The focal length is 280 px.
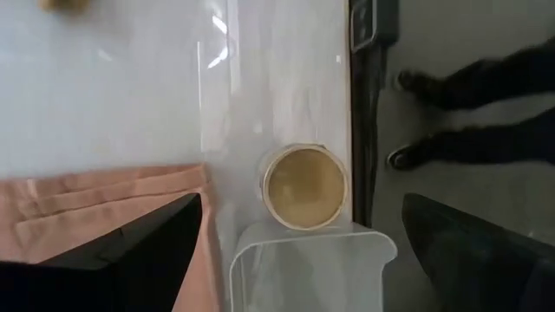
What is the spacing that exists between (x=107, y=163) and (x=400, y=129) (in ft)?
3.592

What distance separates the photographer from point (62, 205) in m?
0.261

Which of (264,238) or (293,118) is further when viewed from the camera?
(293,118)

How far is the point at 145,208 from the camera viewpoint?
0.267 m

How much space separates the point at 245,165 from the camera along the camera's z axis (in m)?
0.294

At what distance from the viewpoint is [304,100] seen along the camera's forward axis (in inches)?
11.77

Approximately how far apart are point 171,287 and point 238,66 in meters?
0.244

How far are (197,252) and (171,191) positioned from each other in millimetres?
64

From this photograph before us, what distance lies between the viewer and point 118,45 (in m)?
0.269

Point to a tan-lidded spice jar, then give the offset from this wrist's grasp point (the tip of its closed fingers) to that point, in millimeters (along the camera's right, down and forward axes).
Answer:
(305, 187), offset (7, 0, 79)

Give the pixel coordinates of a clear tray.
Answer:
(259, 265)

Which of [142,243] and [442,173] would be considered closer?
[142,243]

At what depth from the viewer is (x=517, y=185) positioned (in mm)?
1234

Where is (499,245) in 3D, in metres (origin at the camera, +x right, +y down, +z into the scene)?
(0.052, 0.021, 0.066)

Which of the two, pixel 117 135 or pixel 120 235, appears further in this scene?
pixel 117 135

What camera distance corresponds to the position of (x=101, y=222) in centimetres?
26.7

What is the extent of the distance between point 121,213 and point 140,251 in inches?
9.31

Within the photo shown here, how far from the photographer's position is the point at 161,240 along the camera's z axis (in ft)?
0.248

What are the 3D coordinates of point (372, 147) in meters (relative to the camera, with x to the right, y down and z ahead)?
(0.104, -0.012, 0.313)
